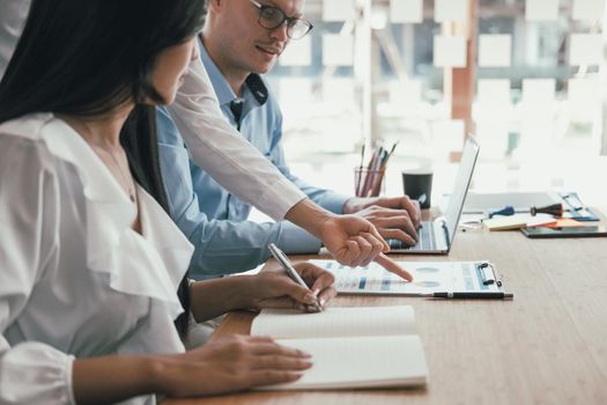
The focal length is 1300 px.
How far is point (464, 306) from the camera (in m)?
1.77
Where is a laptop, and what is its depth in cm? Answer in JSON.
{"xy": [449, 221], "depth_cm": 228.6}
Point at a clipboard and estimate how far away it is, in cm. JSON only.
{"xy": [421, 279], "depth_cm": 190.9}
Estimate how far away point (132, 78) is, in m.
1.53
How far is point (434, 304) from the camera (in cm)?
177.9
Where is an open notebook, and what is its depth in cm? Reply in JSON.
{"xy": [350, 345], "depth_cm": 156.2}
